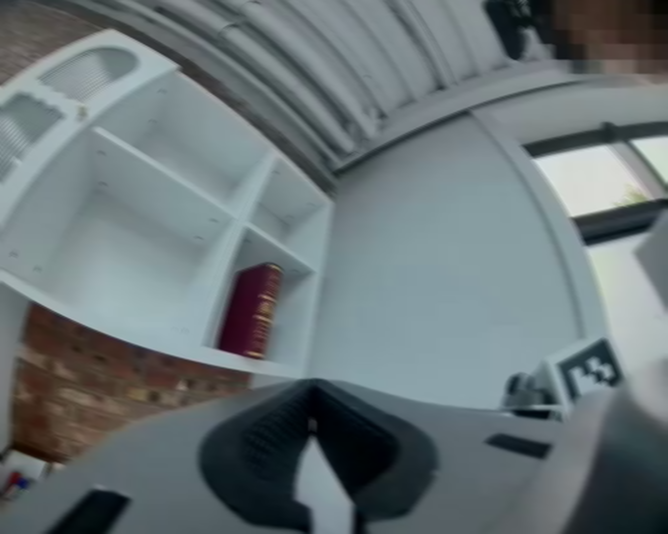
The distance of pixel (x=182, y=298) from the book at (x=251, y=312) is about 27.0 centimeters.
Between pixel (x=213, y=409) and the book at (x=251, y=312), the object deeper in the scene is the book at (x=251, y=312).
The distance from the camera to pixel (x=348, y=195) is 134.5 centimeters.
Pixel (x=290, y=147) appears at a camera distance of 117.0 centimeters.
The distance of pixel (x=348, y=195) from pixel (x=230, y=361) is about 126.3 centimeters.
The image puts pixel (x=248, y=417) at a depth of 5.7 centimeters.
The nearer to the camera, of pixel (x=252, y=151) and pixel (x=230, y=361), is pixel (x=230, y=361).
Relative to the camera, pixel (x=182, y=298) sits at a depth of 47.2 centimeters.
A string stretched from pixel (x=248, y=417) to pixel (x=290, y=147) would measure 141.8 centimeters.
